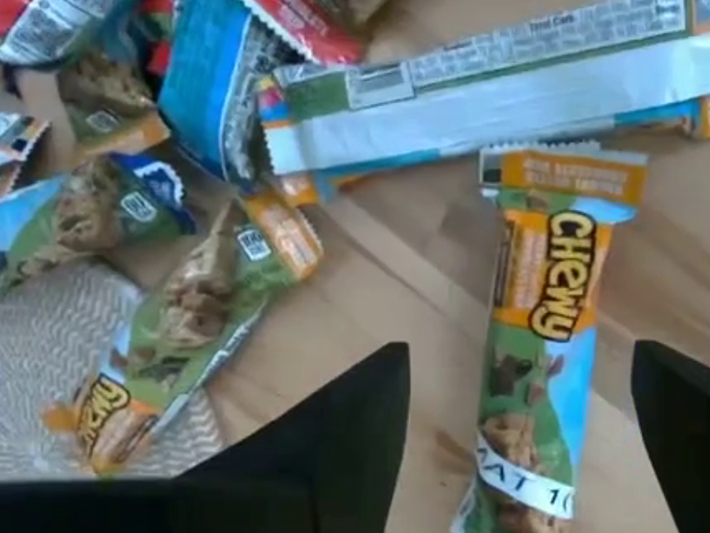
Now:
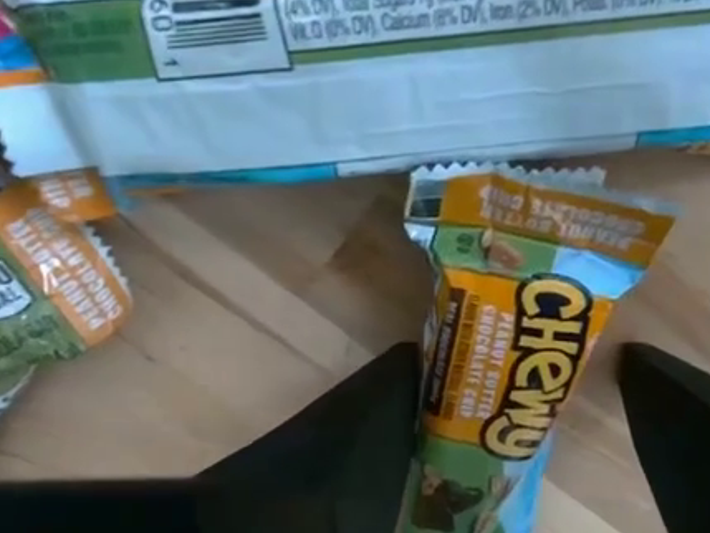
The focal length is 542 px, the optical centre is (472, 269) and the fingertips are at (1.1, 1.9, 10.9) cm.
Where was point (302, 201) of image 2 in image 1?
[422, 187]
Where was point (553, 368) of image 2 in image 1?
[574, 271]
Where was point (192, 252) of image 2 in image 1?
[357, 227]
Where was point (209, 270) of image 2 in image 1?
[366, 238]
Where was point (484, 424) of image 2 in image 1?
[530, 312]
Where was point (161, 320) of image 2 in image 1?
[336, 273]
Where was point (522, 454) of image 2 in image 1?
[558, 336]
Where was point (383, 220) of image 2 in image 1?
[469, 193]
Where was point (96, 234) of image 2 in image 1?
[306, 217]
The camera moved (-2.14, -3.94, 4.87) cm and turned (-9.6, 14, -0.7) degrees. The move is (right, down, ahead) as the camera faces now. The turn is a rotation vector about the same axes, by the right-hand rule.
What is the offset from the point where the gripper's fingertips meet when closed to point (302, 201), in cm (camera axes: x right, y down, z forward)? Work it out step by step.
Same point in image 1: (422, 187)
Lens distortion: small
Without the rotation = (422, 187) rotated by (9.6, -14, 0.7) degrees = (279, 81)
Disparity in y = 81 − 201 = -120 px
Pixels from centre = 81 − 269 = -188 px
Depth = (focal length × move down − pixels from centre × move ahead) ÷ disparity = (542 × (-3.94) − (-188) × 4.87) ÷ (-120) = (-2135.48 − (-915.56)) ÷ (-120) = -1219.92 ÷ (-120) = 10.2 cm
Right of the camera = (x − centre x) × depth ÷ focal length = (302 − 472) × 10.2 ÷ 542 = -3.2 cm
Down from the camera = (y − centre y) × depth ÷ focal length = (201 − 269) × 10.2 ÷ 542 = -1.3 cm
From the fingertips = (right, down, depth) − fingertips = (-3.2, -1.3, 10.2) − (1.1, 1.9, 10.9) = (-4.3, -3.2, -0.7) cm
Between the fingers? no
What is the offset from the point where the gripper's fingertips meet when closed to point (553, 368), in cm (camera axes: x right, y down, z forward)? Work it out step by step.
Same point in image 1: (574, 271)
Lens distortion: small
Without the rotation = (574, 271) rotated by (9.6, -14, 0.7) degrees = (441, 180)
Disparity in y = 180 − 368 = -188 px
Pixels from centre = 180 − 269 = -89 px
Depth = (focal length × move down − pixels from centre × move ahead) ÷ disparity = (542 × (-3.94) − (-89) × 4.87) ÷ (-188) = (-2135.48 − (-433.43)) ÷ (-188) = -1702.05 ÷ (-188) = 9.1 cm
Right of the camera = (x − centre x) × depth ÷ focal length = (553 − 472) × 9.1 ÷ 542 = 1.4 cm
Down from the camera = (y − centre y) × depth ÷ focal length = (368 − 269) × 9.1 ÷ 542 = 1.7 cm
From the fingertips = (right, down, depth) − fingertips = (1.4, 1.7, 9.1) − (1.1, 1.9, 10.9) = (0.3, -0.2, -1.8) cm
Between the fingers? yes
